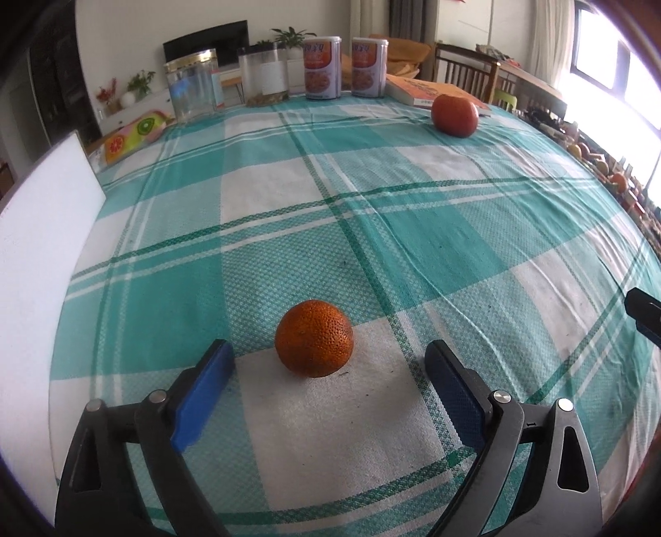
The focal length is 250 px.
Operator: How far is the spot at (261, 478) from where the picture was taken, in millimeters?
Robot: about 77 mm
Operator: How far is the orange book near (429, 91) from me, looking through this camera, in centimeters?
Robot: about 36.1 cm
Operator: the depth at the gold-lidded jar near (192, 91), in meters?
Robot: about 0.289 m
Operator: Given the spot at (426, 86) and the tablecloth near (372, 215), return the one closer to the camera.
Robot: the tablecloth near (372, 215)
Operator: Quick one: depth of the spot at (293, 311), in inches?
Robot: about 4.0 in
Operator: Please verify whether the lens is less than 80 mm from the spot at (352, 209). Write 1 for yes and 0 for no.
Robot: 0
